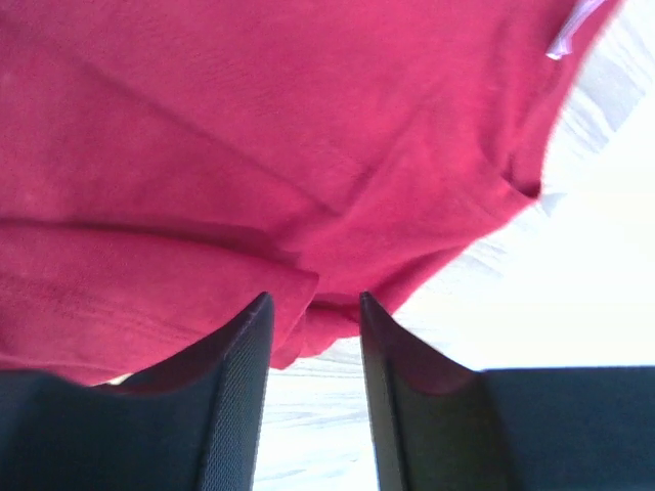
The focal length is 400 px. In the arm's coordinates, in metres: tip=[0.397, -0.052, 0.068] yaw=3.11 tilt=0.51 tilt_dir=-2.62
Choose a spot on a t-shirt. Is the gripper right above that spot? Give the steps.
T-shirt: pixel (206, 153)
Where the gripper would land: (268, 232)
Error right in the picture ≈ -0.021 m
Error up in the picture ≈ 0.042 m
Picture right, in the arm's axes = (cos(yaw), sin(yaw)) = (cos(3.11), sin(3.11)) = (-1.000, 0.032)
Picture up, in the arm's axes = (-sin(yaw), cos(yaw)) = (-0.032, -1.000)
Move = error right × picture right + error up × picture up = -0.021 × (-1.000, 0.032) + 0.042 × (-0.032, -1.000) = (0.020, -0.043) m
New position = tip + move = (0.397, -0.052) + (0.020, -0.043) = (0.417, -0.095) m
Distance to move = √(0.020² + (-0.043)²) = 0.047 m
Lined up (within 0.02 m)? 0.047 ≥ 0.02, so no
